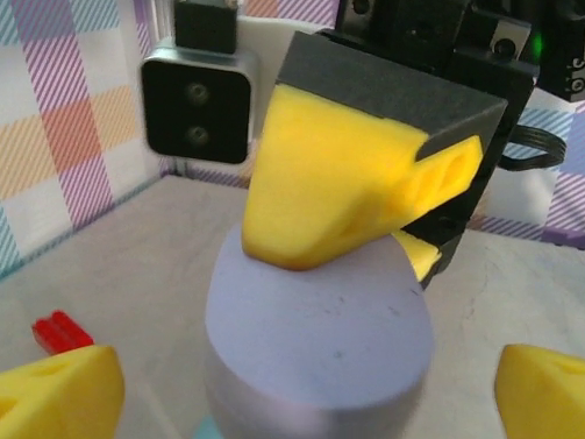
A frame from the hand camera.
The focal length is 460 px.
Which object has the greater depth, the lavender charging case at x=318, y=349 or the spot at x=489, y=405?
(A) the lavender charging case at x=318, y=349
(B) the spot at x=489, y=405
B
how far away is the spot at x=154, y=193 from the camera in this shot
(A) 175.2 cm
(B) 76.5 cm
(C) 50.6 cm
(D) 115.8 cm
B
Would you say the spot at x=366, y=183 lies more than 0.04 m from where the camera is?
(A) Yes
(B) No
A
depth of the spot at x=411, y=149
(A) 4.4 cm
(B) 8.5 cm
B
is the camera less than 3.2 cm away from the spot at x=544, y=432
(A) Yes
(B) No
B
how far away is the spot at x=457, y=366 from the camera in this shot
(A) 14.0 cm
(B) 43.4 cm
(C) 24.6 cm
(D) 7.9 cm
B
